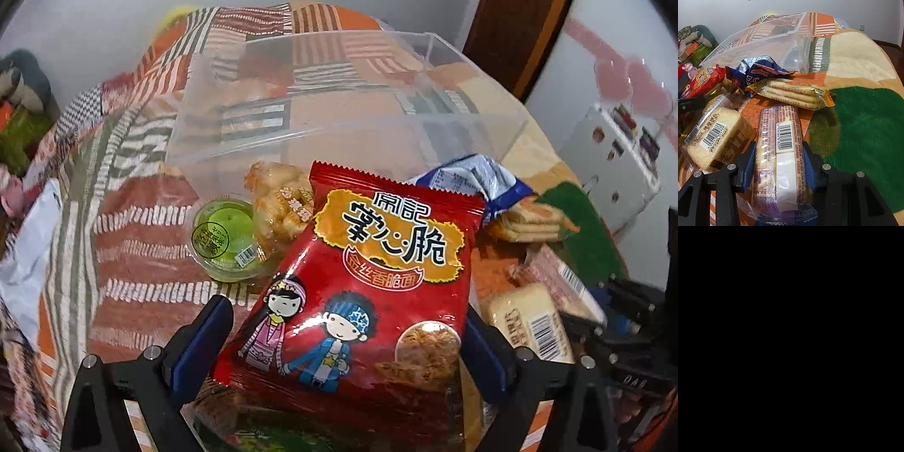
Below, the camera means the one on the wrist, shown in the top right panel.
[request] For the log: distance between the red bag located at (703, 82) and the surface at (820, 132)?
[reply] 18.6cm
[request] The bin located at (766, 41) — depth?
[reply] 14.7cm
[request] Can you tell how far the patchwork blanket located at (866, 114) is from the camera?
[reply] 12.7cm
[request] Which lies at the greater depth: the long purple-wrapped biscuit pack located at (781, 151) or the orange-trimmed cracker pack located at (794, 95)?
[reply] The orange-trimmed cracker pack
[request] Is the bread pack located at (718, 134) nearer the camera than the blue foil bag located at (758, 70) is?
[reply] Yes
